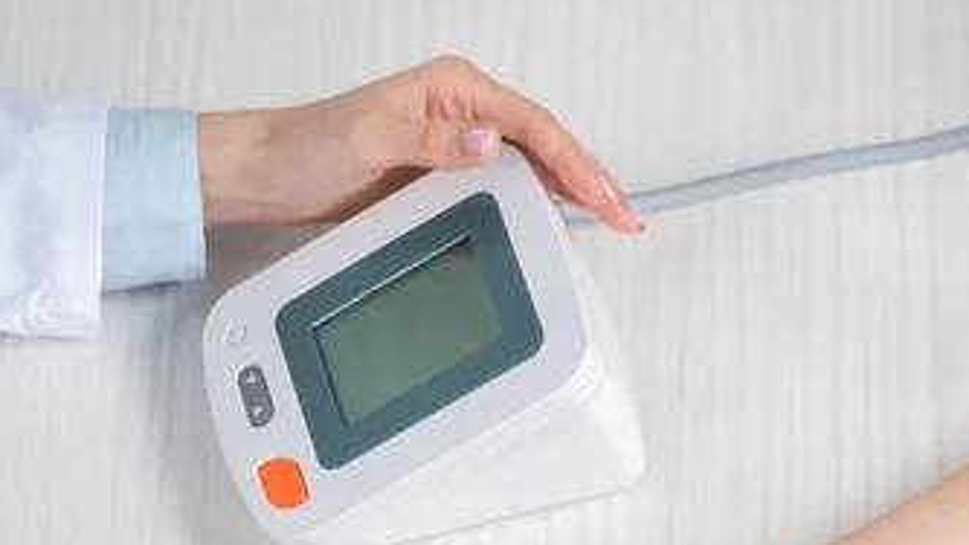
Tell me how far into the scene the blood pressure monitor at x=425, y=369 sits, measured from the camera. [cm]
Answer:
101.7 cm.
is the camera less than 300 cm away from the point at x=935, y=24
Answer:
Yes.
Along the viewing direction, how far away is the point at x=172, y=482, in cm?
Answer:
105.8 cm.
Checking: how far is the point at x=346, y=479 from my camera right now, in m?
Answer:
1.015 m.
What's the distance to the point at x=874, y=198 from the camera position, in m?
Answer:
1.097 m.
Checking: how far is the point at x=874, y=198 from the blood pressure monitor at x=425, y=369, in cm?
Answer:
18.1 cm.
